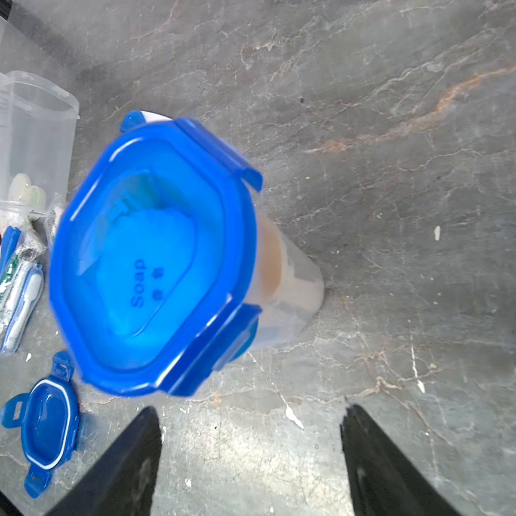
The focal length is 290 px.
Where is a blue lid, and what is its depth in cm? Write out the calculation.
Location: (154, 248)
Edge pixels: (153, 391), (157, 122)
Span in the image = sqrt((157 - 153)^2 + (391 - 122)^2) = 269 px
True span: about 8.2 cm
Depth = focal length * true span / span in the image = 290 * 8.2 / 269 = 8.8 cm
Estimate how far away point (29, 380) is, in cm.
33.9
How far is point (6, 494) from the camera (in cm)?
32.0
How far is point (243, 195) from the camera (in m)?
0.08
